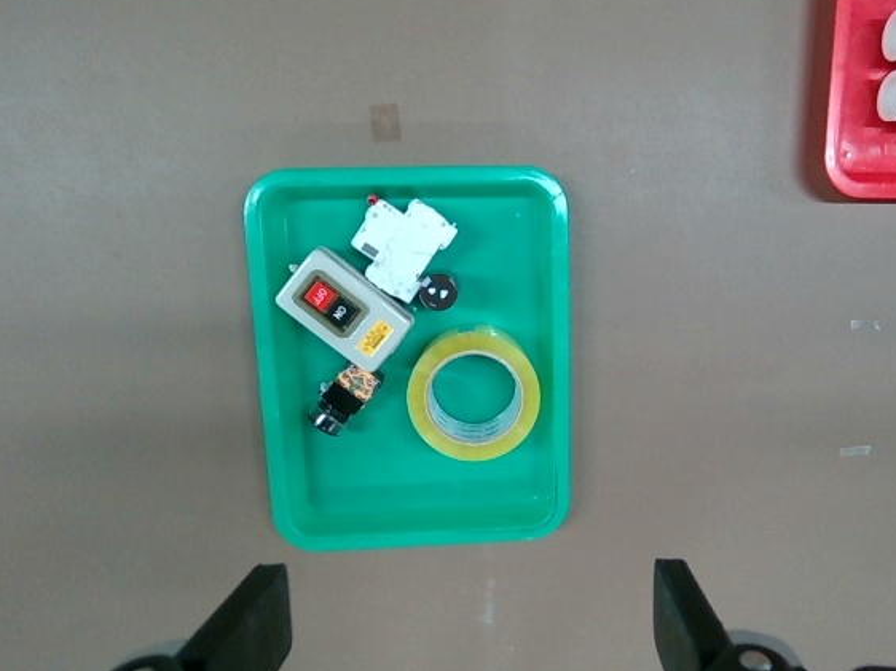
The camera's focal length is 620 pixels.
Query: need to line up on the dark round capacitor near (439, 292), how much each way
Result: 5.0 cm to the left and 7.1 cm up
Query: How should I move — left/right, up/down — so the gripper aims at the red button near (322, 294)?
Result: 14.0 cm to the left and 7.0 cm up
Query: How far sideways must you move the gripper to be aligned with the green tray near (365, 488)?
Result: 12.8 cm to the left
Query: Report the distance the tape near (464, 440) lies ahead of the fingertips along the gripper's heading.
Result: 35.6 cm
Query: In the direction the gripper is pointing, how far off is the red button near (322, 294)?
Result: 32.7 cm
Query: What distance is the green tray near (365, 488) from the camera at?
Result: 57.3 cm
Query: What's the horizontal offset of the tape near (464, 440) from the tool tip in this view?
Result: 3.2 cm to the left
